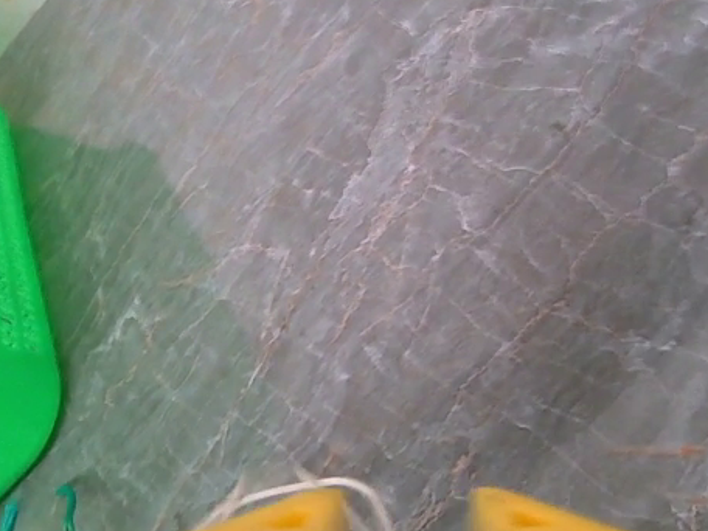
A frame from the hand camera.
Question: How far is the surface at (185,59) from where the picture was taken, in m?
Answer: 0.343 m

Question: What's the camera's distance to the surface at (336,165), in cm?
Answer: 23.9 cm

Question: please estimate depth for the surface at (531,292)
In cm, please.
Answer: 17.1 cm

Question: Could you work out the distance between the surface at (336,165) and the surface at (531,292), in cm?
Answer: 10.1 cm

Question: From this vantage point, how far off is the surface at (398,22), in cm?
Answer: 25.1 cm

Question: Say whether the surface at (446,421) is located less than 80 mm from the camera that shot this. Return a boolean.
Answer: False

